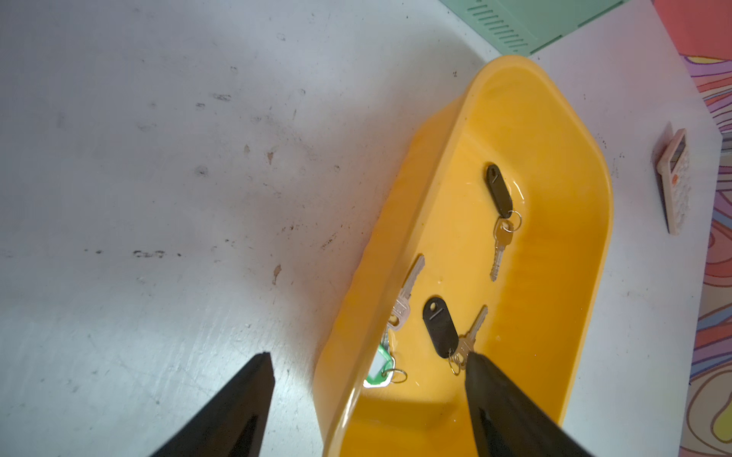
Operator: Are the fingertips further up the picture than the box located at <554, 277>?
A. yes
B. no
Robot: B. no
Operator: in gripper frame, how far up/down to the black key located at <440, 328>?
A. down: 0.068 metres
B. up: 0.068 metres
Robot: A. down: 0.068 metres
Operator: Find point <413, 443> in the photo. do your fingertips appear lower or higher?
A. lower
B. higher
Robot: B. higher
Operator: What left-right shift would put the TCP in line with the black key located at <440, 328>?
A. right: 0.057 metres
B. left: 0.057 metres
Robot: A. right: 0.057 metres
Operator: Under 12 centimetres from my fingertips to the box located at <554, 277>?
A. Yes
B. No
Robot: B. No
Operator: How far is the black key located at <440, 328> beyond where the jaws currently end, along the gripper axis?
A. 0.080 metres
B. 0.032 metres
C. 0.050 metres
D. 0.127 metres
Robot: A. 0.080 metres
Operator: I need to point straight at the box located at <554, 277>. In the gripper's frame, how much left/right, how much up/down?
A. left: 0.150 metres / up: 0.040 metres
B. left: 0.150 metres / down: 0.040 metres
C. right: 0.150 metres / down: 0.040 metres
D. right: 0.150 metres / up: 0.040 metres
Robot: C. right: 0.150 metres / down: 0.040 metres
